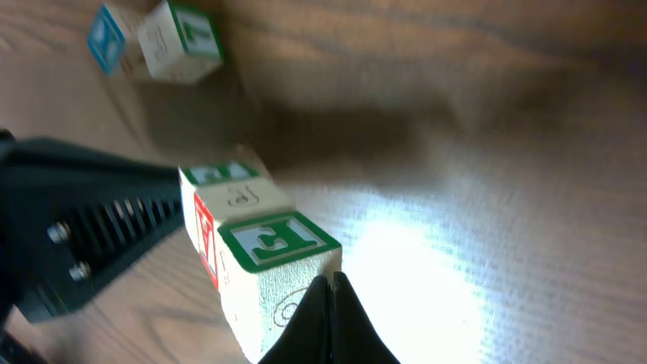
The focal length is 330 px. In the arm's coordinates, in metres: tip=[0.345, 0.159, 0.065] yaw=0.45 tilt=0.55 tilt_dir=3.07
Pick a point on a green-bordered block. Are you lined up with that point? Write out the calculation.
Green-bordered block: at (277, 251)
Spot straight below the gripper: (393, 230)
Offset right in the image ≈ -0.017 m
Offset up in the image ≈ 0.011 m, ignoring height (the point only appears below the landing spot because of the viewpoint)
Image right, in the arm's axes = (cos(yaw), sin(yaw)) = (cos(0.45), sin(0.45)) = (0.900, 0.435)
Image up, in the arm's axes = (-sin(yaw), cos(yaw)) = (-0.435, 0.900)
Move = offset right · image right + offset up · image up = -0.017 · (0.900, 0.435) + 0.011 · (-0.435, 0.900) = (-0.020, 0.003) m
New position = tip + move = (0.345, 0.159) + (-0.020, 0.003) = (0.325, 0.162) m
Length of the move = √((-0.020)² + 0.003²) = 0.02022 m
Lined up (within 0.02 m)? 0.02022 ≥ 0.02, so no
